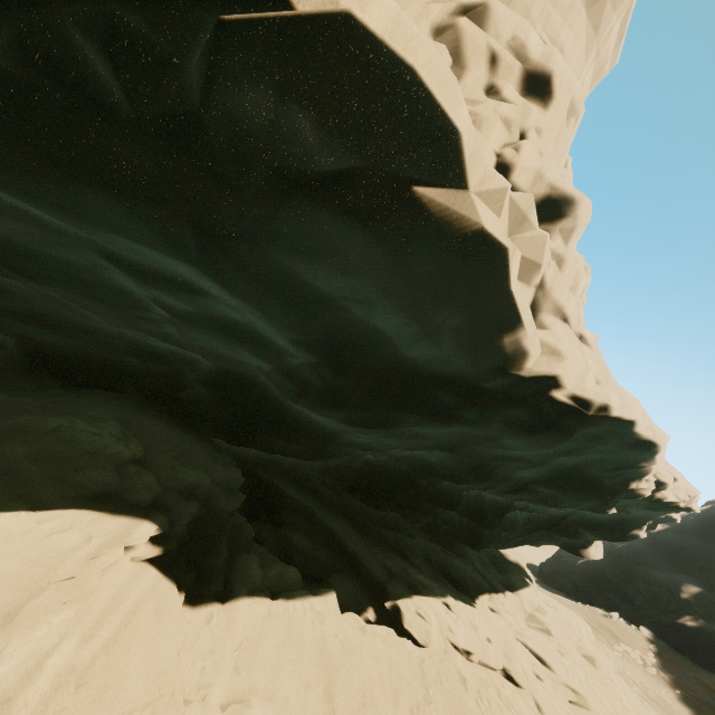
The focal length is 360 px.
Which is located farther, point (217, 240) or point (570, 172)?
point (570, 172)

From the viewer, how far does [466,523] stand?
1421 cm

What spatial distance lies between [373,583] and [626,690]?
1137 cm

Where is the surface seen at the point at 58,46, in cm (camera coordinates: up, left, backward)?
(205, 197, -235)

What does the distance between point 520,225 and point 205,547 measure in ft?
25.6

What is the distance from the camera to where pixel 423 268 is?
3.78 metres

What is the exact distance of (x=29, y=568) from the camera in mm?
4207

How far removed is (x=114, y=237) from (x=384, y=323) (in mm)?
3404

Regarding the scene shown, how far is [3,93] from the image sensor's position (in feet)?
7.27

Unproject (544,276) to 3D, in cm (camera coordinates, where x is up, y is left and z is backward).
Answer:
(129, -299, -571)

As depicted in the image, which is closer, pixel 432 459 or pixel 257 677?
pixel 257 677

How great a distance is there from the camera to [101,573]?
4.95 meters

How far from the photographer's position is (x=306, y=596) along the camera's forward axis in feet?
26.2

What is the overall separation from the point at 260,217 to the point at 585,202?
20.6ft

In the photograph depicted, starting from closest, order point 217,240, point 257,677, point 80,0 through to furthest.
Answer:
1. point 80,0
2. point 217,240
3. point 257,677

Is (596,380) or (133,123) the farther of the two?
(596,380)

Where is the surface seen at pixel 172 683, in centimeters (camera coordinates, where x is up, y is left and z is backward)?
(-477, 271, -523)

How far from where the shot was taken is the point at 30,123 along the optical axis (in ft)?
7.75

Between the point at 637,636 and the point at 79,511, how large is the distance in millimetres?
50421

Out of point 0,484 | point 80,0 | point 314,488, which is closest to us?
point 80,0

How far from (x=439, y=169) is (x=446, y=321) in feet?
8.19

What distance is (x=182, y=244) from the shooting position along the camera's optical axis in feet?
11.1

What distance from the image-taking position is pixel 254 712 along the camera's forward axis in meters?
5.21
